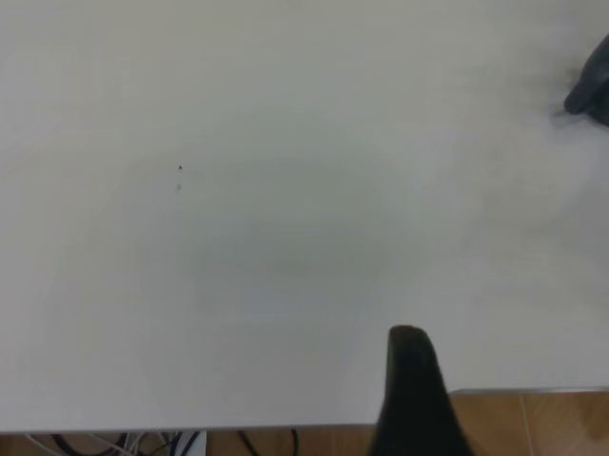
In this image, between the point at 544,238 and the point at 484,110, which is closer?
the point at 544,238

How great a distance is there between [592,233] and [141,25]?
1.648 ft

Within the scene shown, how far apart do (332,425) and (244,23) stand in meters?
0.429

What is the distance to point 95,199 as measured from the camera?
54.2cm

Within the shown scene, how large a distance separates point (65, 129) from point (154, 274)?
0.183 m

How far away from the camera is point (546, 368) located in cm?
48.1

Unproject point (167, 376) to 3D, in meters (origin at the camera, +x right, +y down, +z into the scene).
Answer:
(-0.116, 0.115, 0.474)

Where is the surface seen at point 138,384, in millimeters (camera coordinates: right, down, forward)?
(-138, 120, 471)

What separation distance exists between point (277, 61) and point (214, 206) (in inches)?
7.17

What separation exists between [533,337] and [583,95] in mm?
230

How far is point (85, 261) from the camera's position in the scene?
516mm

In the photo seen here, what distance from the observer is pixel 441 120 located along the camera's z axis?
1.920ft

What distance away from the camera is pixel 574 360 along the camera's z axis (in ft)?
1.587

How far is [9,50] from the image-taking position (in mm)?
616

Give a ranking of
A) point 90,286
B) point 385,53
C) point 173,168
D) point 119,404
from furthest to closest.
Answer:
point 385,53, point 173,168, point 90,286, point 119,404

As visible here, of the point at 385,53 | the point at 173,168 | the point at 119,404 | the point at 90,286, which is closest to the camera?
the point at 119,404

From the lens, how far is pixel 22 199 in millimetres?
541

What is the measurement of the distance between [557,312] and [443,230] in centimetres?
11.7

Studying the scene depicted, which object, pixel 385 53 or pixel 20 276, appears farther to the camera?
pixel 385 53

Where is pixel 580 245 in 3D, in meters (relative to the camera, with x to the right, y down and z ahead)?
(0.242, 0.010, 0.528)

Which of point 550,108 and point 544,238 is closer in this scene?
point 544,238

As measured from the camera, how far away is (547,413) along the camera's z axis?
1.539 meters

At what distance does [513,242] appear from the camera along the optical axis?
528 mm
